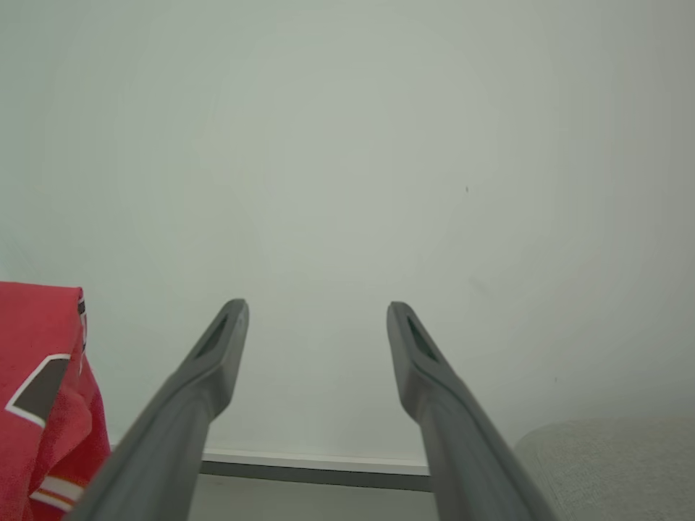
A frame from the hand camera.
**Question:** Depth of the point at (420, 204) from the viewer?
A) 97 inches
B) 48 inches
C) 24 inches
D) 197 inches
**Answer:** C) 24 inches

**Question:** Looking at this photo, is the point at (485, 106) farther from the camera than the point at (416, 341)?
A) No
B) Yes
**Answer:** B) Yes

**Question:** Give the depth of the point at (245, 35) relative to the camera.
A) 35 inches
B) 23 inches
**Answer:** B) 23 inches

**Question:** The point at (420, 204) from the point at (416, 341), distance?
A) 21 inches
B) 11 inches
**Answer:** A) 21 inches

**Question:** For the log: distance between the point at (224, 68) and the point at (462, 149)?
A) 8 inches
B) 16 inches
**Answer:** B) 16 inches

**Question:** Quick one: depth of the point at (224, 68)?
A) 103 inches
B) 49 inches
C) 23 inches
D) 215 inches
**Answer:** C) 23 inches

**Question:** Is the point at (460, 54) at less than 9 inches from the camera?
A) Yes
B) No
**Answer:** B) No

